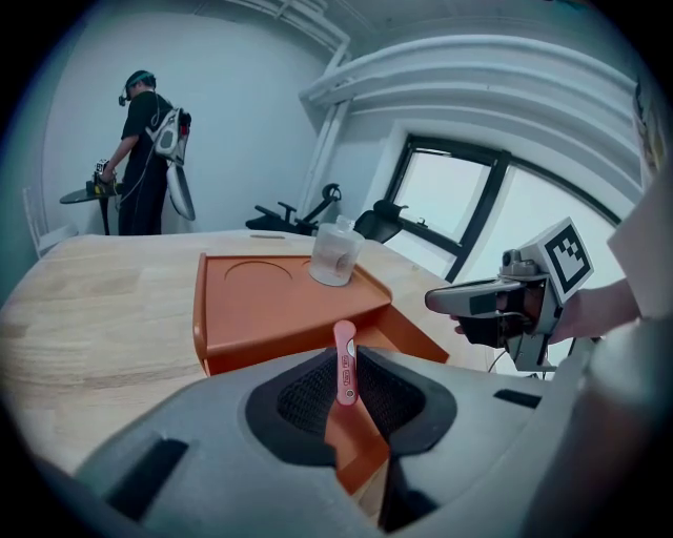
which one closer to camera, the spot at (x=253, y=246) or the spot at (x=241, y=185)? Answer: spot at (x=253, y=246)
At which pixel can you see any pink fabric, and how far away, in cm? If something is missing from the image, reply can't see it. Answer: can't see it
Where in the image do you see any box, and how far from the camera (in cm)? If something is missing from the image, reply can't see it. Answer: (x=263, y=306), 14 cm
